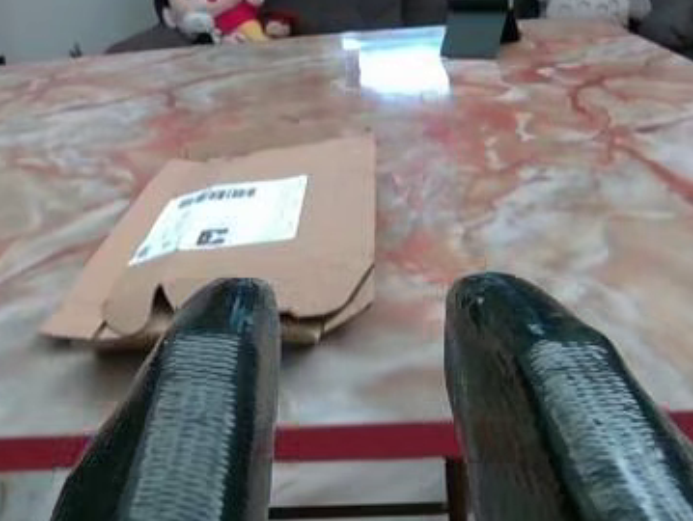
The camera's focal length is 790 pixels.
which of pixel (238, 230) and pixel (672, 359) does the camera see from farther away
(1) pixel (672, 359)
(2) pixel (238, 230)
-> (2) pixel (238, 230)
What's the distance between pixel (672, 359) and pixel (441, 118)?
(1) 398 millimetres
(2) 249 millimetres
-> (1) 398 millimetres
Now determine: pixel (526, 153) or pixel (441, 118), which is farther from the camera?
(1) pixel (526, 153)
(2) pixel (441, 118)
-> (2) pixel (441, 118)
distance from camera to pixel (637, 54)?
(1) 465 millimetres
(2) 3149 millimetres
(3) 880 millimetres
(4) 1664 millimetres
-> (3) 880 millimetres
